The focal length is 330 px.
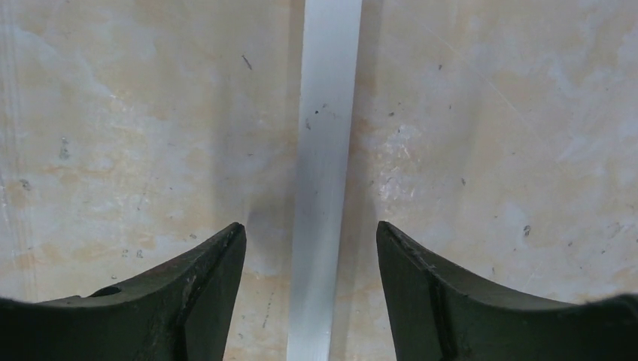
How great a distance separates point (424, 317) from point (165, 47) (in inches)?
5.49

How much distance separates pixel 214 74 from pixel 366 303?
13.3cm

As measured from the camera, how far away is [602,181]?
0.519 feet

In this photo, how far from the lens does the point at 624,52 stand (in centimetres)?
14.3

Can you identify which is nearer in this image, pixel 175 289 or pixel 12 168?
pixel 175 289

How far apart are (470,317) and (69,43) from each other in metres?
0.171

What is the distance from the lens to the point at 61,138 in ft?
0.466

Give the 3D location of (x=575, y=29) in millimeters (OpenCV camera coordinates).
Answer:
(111, -66, 139)

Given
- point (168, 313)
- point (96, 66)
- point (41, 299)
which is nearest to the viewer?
point (168, 313)

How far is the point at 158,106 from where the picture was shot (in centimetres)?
14.1

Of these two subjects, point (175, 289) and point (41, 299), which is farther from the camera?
point (41, 299)

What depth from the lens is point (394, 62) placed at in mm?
140

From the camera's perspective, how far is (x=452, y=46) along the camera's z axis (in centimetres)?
13.9

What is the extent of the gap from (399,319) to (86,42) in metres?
0.164

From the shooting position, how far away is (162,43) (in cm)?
13.4

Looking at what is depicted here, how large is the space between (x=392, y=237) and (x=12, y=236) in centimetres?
17.6

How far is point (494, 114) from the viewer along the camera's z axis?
0.148m

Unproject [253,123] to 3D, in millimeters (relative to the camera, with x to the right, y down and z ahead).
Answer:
(-29, -26, 144)

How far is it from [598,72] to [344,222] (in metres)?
0.133

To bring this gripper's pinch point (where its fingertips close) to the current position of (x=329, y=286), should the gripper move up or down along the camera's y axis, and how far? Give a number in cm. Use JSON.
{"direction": "down", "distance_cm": 3.2}

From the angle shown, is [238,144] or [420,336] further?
[238,144]

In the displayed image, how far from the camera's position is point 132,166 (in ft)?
0.481

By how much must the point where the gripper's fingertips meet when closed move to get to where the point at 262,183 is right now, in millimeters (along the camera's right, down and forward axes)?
(-23, -20, 2)

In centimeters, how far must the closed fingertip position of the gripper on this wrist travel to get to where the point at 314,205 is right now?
1.1

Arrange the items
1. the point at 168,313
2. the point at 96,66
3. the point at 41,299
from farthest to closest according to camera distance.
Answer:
the point at 41,299 > the point at 96,66 > the point at 168,313

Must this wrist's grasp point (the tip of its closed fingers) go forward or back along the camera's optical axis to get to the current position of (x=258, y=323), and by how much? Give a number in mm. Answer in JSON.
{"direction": "forward", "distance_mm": 21}

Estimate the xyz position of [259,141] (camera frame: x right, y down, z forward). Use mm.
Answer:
(-27, -19, 146)
